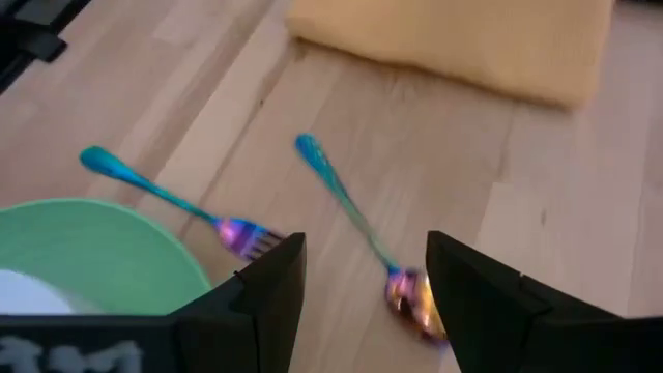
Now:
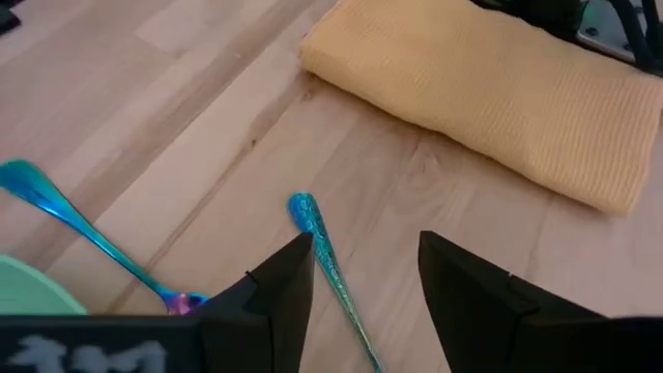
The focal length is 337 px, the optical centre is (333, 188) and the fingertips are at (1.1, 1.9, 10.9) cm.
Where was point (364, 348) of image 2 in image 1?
[369, 238]
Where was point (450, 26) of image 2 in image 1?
out of view
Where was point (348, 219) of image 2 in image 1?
[345, 147]
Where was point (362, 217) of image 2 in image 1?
[356, 144]
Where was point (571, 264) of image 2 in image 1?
[537, 157]
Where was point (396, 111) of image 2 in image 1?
[373, 55]
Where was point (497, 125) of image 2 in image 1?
[461, 50]
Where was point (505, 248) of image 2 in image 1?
[477, 152]
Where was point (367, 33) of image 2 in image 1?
out of view
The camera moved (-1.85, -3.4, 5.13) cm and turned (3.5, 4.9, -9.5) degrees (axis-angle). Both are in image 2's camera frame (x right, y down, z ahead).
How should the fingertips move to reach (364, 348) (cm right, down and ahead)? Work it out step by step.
In image 1: (369, 238)
Lens distortion: small
Corrected for the turn = (369, 238) rotated by (-3.5, -4.9, 9.5) degrees = (330, 262)
Shift in y = 262 - 348 = -86 px
Pixels from centre = 262 - 188 = 74 px
Depth = (focal length * move down - pixels from centre * move ahead) / shift = (337 * (-3.4) - 74 * 5.13) / (-86) = (-1145.8 - 379.62) / (-86) = -1525.42 / (-86) = 17.7 cm
Right of the camera = (x - centre x) * depth / focal length = (364 - 333) * 17.7 / 337 = 1.6 cm
Down from the camera = (y - centre y) * depth / focal length = (348 - 188) * 17.7 / 337 = 8.4 cm
From the fingertips = (right, down, depth) - fingertips = (1.6, 8.4, 17.7) - (1.1, 1.9, 10.9) = (0.5, 6.5, 6.8) cm
Between the fingers? no
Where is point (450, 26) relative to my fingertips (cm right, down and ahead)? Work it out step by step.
In image 1: out of view, so can't triangulate
Depth by eye ≈ 25.4 cm
Right of the camera = (x - centre x) * depth / focal length = (450 - 333) * 25.4 / 337 = 8.8 cm
Down from the camera = (y - centre y) * depth / focal length = (26 - 188) * 25.4 / 337 = -12.2 cm
From the fingertips = (right, down, depth) - fingertips = (8.8, -12.2, 25.4) - (1.1, 1.9, 10.9) = (7.7, -14.1, 14.5) cm
Between the fingers? no
